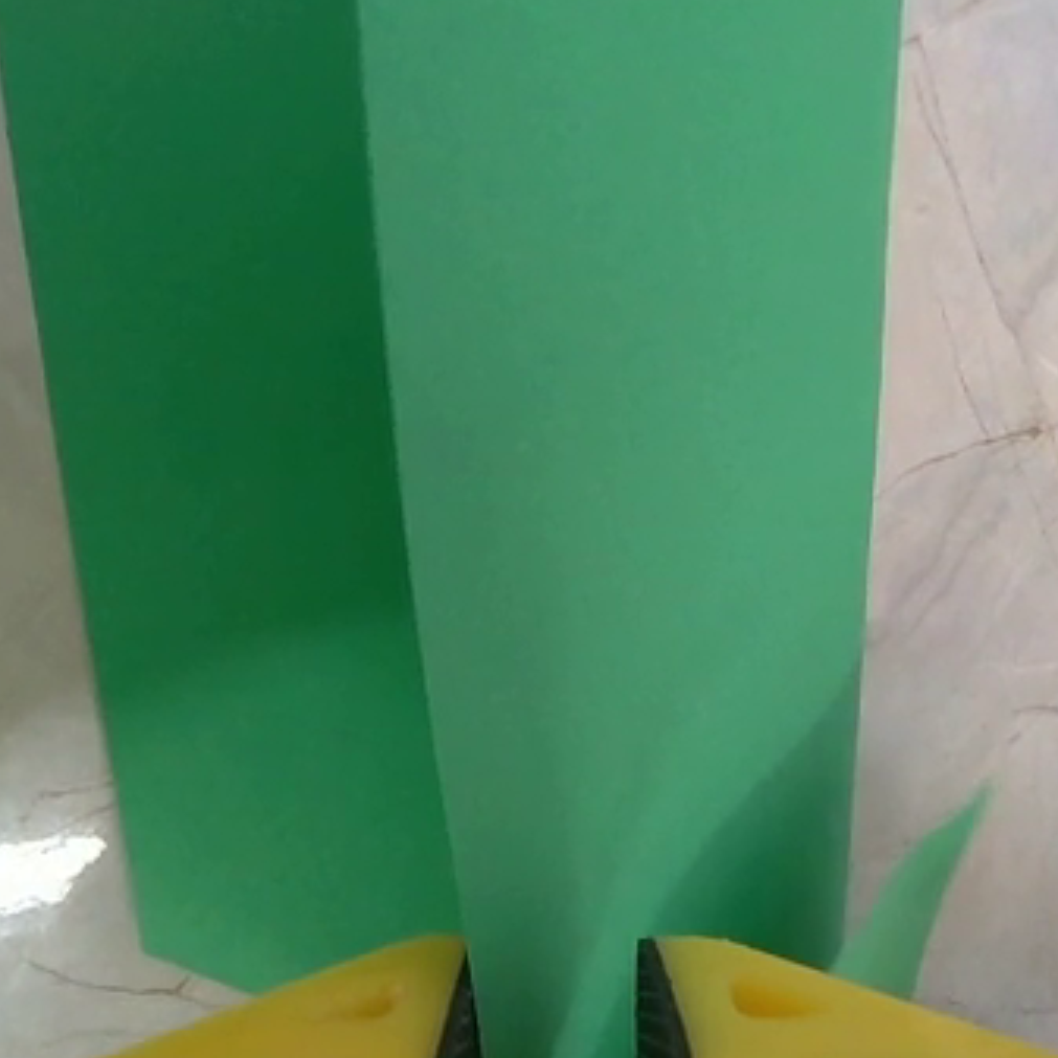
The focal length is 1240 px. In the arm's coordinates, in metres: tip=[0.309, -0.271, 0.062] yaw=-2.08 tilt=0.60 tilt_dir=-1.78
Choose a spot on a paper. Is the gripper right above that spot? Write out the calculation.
Paper: pixel (604, 340)
Where the gripper would land: (338, 780)
Error right in the picture ≈ 0.031 m
Error up in the picture ≈ 0.043 m
Picture right, in the arm's axes = (cos(yaw), sin(yaw)) = (cos(-2.08), sin(-2.08)) = (-0.487, -0.873)
Picture up, in the arm's axes = (-sin(yaw), cos(yaw)) = (0.873, -0.487)
Move = error right * picture right + error up * picture up = 0.031 * (-0.487, -0.873) + 0.043 * (0.873, -0.487) = (0.022, -0.048) m
New position = tip + move = (0.309, -0.271) + (0.022, -0.048) = (0.331, -0.319) m
Length of the move = sqrt(0.022^2 + (-0.048)^2) = 0.053 m
Lined up (within 0.02 m)? 0.053 >= 0.02, so no
